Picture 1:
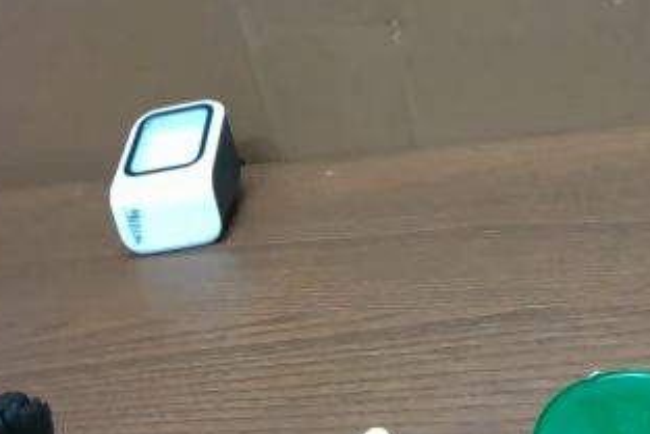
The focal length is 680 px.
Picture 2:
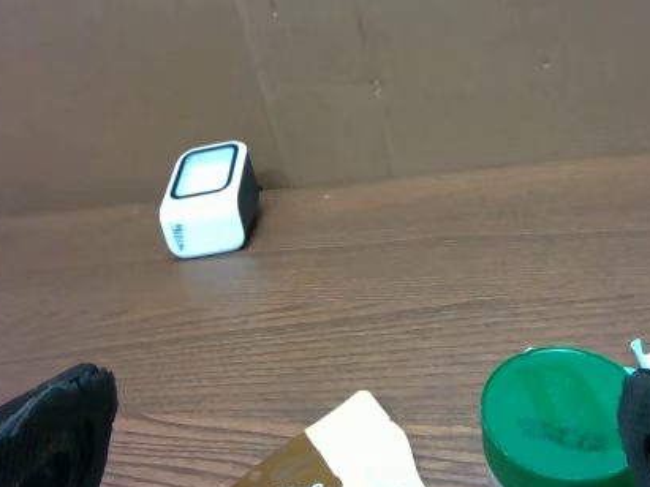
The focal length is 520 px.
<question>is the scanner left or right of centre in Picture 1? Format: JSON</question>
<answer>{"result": "left"}</answer>
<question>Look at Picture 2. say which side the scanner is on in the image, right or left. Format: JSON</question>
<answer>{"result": "left"}</answer>
